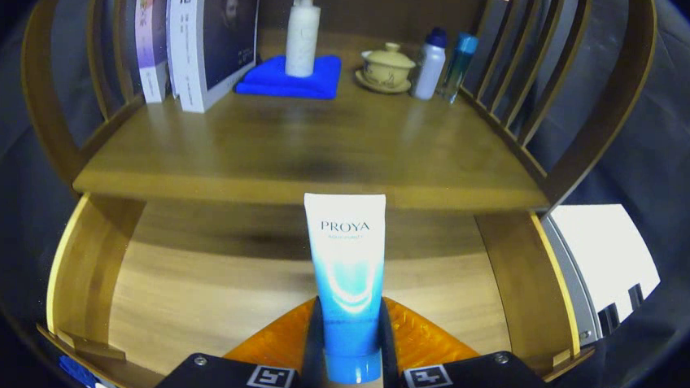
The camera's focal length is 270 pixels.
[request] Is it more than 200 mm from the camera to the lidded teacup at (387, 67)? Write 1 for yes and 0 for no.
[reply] 1
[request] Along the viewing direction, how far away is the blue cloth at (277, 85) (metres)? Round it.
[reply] 0.32 m
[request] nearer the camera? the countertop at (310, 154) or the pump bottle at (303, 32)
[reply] the countertop
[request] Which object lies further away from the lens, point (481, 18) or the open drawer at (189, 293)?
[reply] point (481, 18)
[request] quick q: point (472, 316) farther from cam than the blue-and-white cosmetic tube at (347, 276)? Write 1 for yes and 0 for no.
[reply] 1
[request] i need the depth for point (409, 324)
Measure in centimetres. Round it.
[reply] 11 cm
